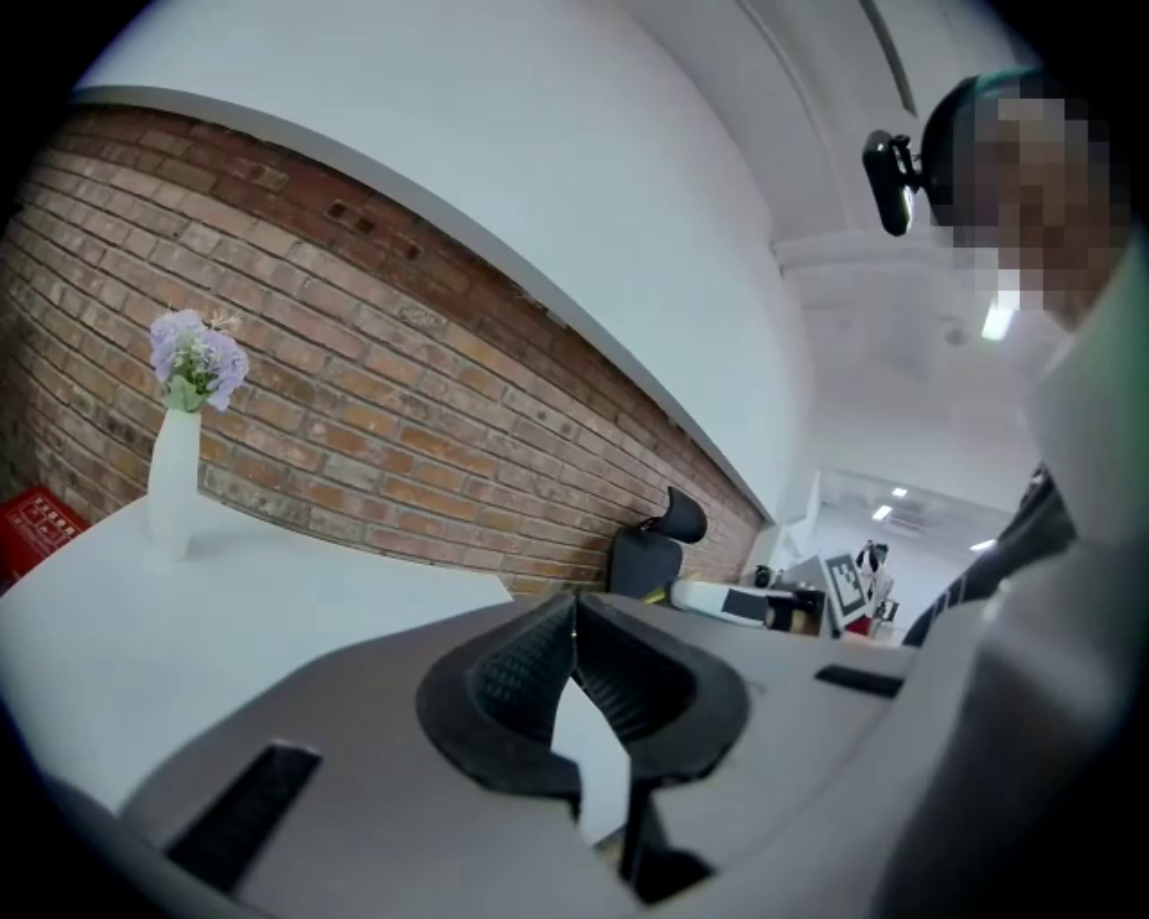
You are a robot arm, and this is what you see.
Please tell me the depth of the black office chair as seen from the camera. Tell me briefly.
Depth: 0.944 m.
